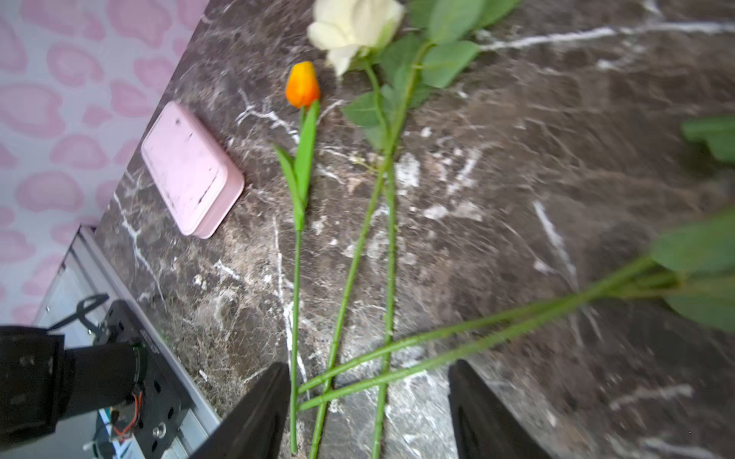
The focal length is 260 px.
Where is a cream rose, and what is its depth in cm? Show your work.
Position in the image: (350, 26)
Opposite edges: (308, 38), (392, 38)
Size in pixels = 392 - 308 = 84 px
Real size ≈ 8.2 cm
Distance = focal length * real size / size in pixels = 260 * 8.2 / 84 = 25.4 cm
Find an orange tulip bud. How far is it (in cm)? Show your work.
Position in the image: (302, 88)
Opposite edges: (286, 89), (317, 81)
Size in pixels = sqrt((317 - 286)^2 + (89 - 81)^2) = 32 px
Real size ≈ 3.4 cm
Distance = focal length * real size / size in pixels = 260 * 3.4 / 32 = 27.6 cm
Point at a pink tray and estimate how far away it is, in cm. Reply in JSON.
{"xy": [197, 177], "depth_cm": 29.8}
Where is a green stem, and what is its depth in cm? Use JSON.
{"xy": [644, 263], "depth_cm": 15.0}
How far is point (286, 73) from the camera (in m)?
0.32
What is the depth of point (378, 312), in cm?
21.1
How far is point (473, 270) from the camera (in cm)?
18.8
